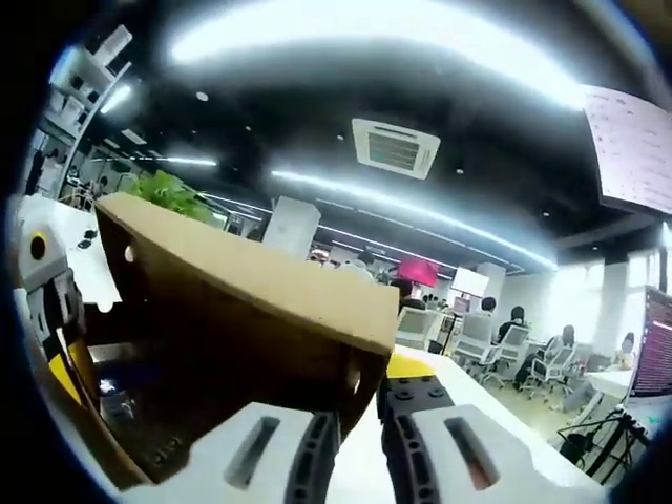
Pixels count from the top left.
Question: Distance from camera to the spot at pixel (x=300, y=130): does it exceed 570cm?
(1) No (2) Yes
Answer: 1

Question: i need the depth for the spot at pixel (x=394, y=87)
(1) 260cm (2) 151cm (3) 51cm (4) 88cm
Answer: 2

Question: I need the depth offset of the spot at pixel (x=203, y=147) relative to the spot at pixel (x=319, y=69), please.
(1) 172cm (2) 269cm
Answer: 1

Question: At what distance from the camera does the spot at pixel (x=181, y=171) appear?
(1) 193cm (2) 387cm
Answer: 2

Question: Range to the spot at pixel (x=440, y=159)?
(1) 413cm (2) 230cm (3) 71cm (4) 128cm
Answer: 2

